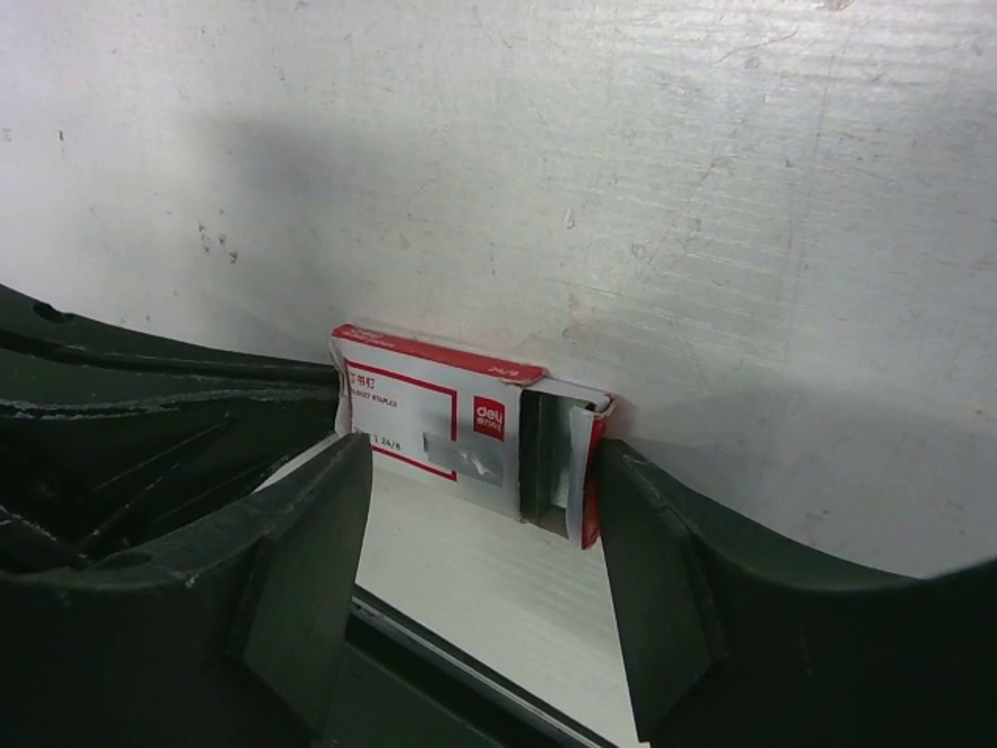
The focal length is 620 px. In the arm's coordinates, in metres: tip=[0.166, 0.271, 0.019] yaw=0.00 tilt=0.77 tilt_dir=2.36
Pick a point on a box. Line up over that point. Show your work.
Box: pixel (479, 427)
Where the gripper would land: (495, 440)
Offset right in the picture ≈ -0.005 m
Offset up in the picture ≈ 0.003 m
Picture right, in the arm's axes = (cos(yaw), sin(yaw)) = (cos(0.00), sin(0.00)) = (1.000, 0.000)
Picture up, in the arm's axes = (-sin(yaw), cos(yaw)) = (0.000, 1.000)
Move = offset right · picture right + offset up · picture up = -0.005 · (1.000, 0.000) + 0.003 · (0.000, 1.000) = (-0.005, 0.003) m
New position = tip + move = (0.166, 0.271) + (-0.005, 0.003) = (0.161, 0.274) m
Length of the move = √((-0.005)² + 0.003²) = 0.006 m
Already lined up (within 0.02 m)? 0.006 < 0.02, so yes
